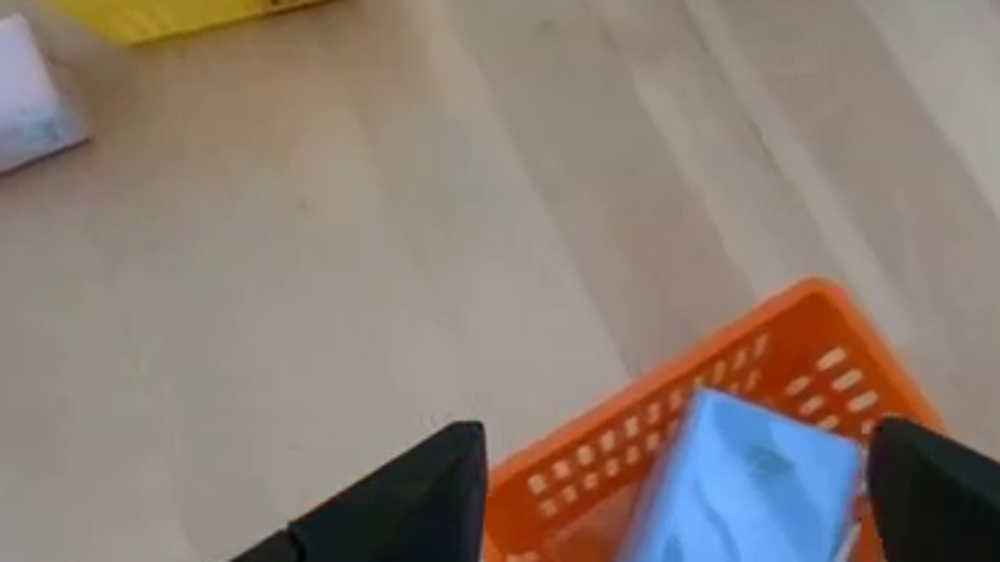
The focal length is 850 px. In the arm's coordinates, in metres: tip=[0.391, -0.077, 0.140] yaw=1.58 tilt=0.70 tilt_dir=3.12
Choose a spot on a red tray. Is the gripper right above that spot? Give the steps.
Red tray: at (588, 490)
Where the gripper would land: (642, 527)
Error right in the picture ~ -0.013 m
Error up in the picture ~ 0.013 m
Picture right, in the arm's axes = (cos(yaw), sin(yaw)) = (cos(1.58), sin(1.58)) = (-0.009, 1.000)
Picture up, in the arm's axes = (-sin(yaw), cos(yaw)) = (-1.000, -0.009)
Move = error right * picture right + error up * picture up = -0.013 * (-0.009, 1.000) + 0.013 * (-1.000, -0.009) = (-0.013, -0.013) m
Goal = tip + move = (0.391, -0.077) + (-0.013, -0.013) = (0.378, -0.090) m
Length of the move = sqrt((-0.013)**2 + (-0.013)**2) = 0.018 m
Lined up (within 0.02 m)? 0.018 < 0.02, so yes
